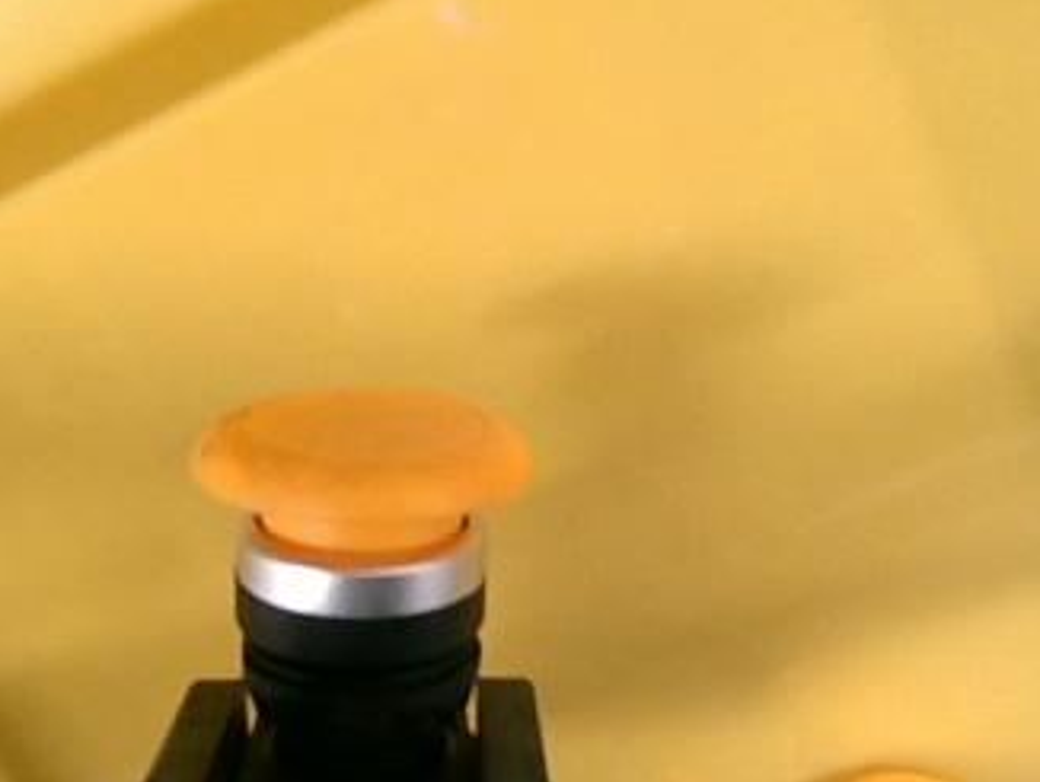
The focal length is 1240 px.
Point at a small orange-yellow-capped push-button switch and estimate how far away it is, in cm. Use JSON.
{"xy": [346, 470], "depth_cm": 13.6}
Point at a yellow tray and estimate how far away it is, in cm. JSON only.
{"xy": [827, 65], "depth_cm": 18.3}
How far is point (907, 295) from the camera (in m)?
0.192
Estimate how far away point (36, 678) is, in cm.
21.7
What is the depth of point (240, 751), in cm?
15.0
